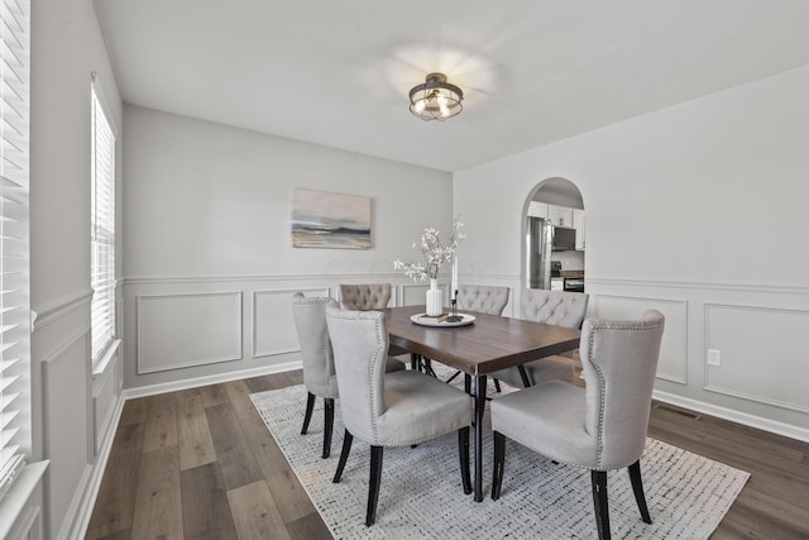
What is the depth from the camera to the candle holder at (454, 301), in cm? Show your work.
Opposite edges: (457, 289), (448, 322)
True size parallel to the image plane ≈ 24.1 cm
Apparent size = √((457 − 448)² + (322 − 289)²) = 34 px
Focal length ≈ 360 px
Depth = focal length × true size ÷ apparent size = 360 × 24.1 ÷ 34 = 255.2 cm
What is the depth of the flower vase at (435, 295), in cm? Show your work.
Opposite edges: (434, 278), (434, 316)
True size parallel to the image plane ≈ 28.2 cm
Apparent size = 316 − 278 = 38 px
Depth = focal length × true size ÷ apparent size = 360 × 28.2 ÷ 38 = 267.2 cm
